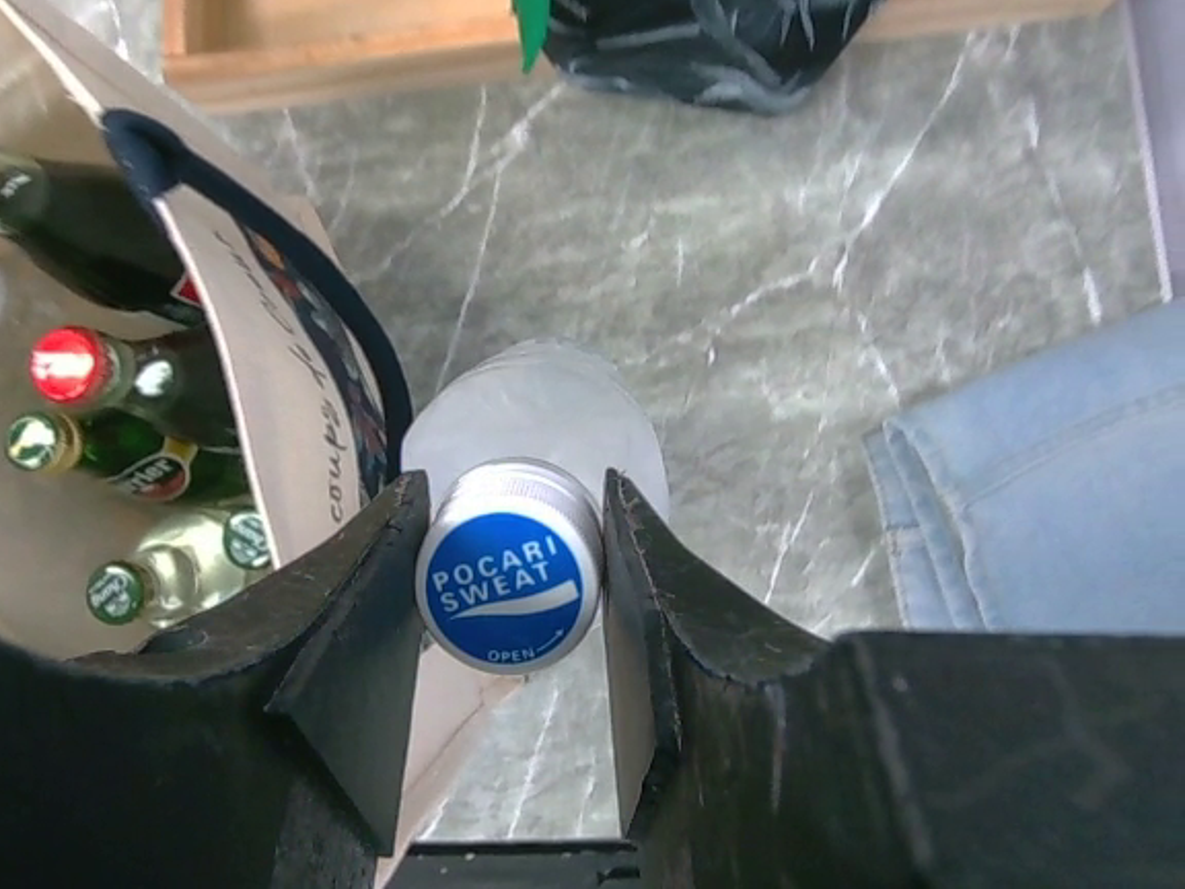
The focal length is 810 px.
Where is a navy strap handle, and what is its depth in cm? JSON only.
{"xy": [153, 157], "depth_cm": 26.3}
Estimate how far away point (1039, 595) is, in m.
0.428
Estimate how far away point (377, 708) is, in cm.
10.1
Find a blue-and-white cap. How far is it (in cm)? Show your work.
Pixel: (511, 558)
Endpoints: (500, 671), (518, 462)
Size in pixels = sqrt((518 - 500)**2 + (671 - 462)**2) = 210 px
Physical size ~ 3.3 cm
Distance from the camera = focal length * physical size / size in pixels = 810 * 3.3 / 210 = 12.7 cm
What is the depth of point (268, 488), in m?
0.254
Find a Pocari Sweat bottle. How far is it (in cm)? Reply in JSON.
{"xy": [515, 503], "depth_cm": 12.6}
